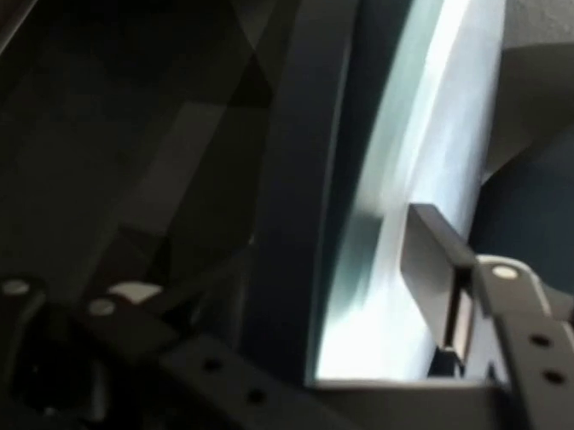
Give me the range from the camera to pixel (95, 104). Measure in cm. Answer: about 34.7 cm
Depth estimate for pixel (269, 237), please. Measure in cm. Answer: about 12.1 cm
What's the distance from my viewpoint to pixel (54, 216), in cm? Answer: about 31.7 cm
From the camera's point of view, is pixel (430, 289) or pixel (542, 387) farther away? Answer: pixel (430, 289)
